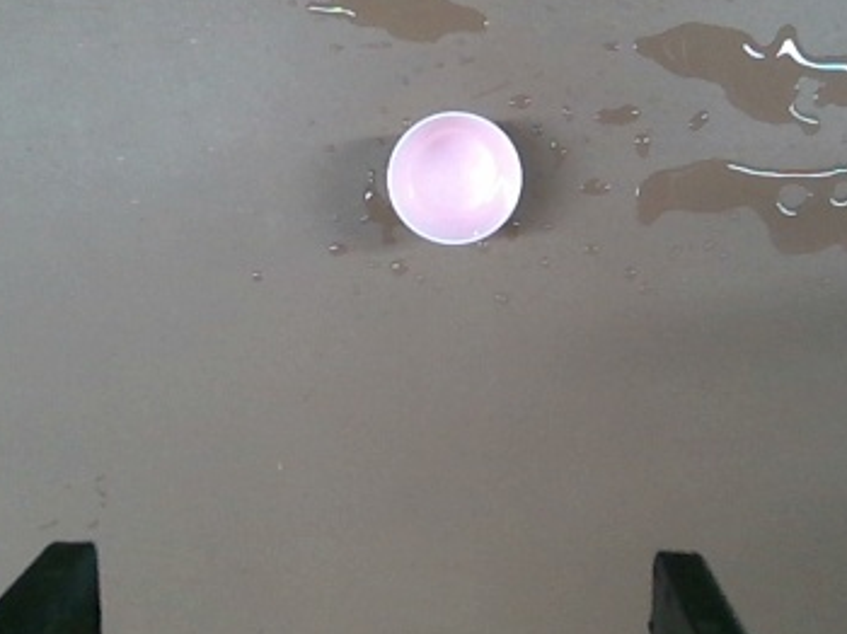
Question: In the direction the gripper is pointing, how far off is the small light-pink plastic cup? (in centimetres)
Answer: About 41 cm along the axis.

Question: vertical gripper-frame offset to the small light-pink plastic cup? (in centimetres)
Answer: It's 7 cm up.

Question: Sideways adjustment for the small light-pink plastic cup? (in centimetres)
Answer: 2 cm right or so.

